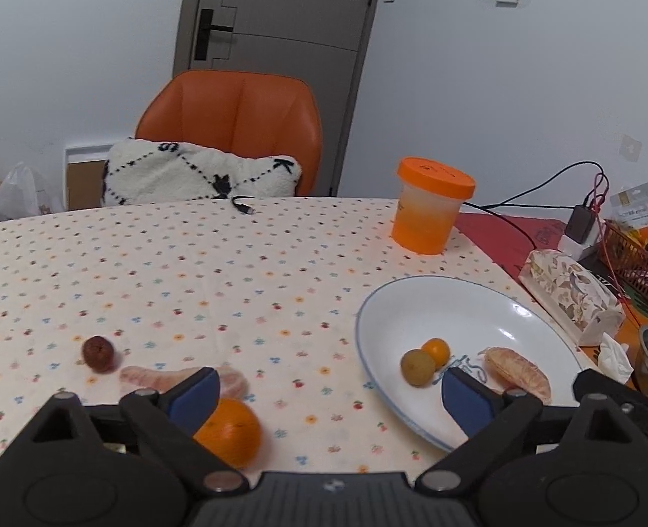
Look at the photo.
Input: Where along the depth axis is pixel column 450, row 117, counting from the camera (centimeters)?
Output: 117 cm.
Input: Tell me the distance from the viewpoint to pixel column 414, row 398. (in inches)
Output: About 10 in from the camera.
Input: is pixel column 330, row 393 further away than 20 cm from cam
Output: yes
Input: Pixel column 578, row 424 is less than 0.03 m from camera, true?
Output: no
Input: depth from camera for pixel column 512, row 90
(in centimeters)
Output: Approximately 92 cm.
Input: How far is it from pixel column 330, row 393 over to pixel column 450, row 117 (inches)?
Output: It comes to 46 in.
